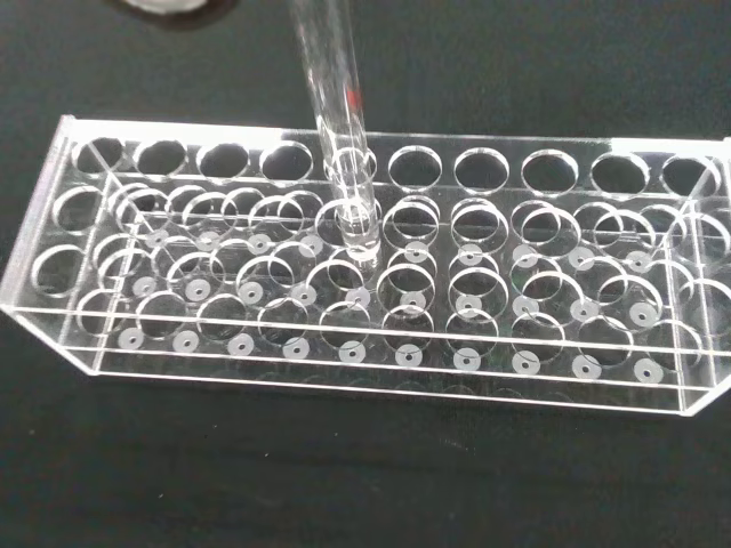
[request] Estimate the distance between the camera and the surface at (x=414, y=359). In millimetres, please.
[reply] About 291 mm
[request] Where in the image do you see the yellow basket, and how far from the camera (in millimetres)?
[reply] Not visible
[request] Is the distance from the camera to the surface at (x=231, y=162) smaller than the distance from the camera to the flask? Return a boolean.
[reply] Not found
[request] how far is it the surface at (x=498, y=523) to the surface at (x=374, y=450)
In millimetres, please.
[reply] About 54 mm
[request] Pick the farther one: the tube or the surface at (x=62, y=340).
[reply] The surface at (x=62, y=340)
